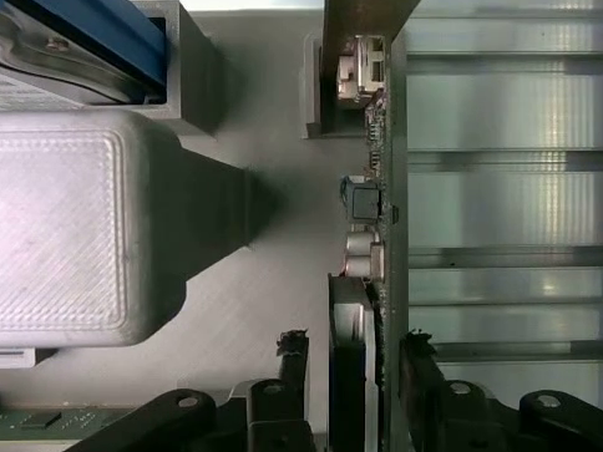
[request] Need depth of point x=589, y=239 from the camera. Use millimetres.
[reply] 195
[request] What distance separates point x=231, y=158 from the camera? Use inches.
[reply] 7.8
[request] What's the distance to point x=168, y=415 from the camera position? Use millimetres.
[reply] 96
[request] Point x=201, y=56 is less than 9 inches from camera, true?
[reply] Yep.
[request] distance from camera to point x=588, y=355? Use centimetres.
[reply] 19.9
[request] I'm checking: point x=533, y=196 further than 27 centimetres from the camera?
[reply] Nope.
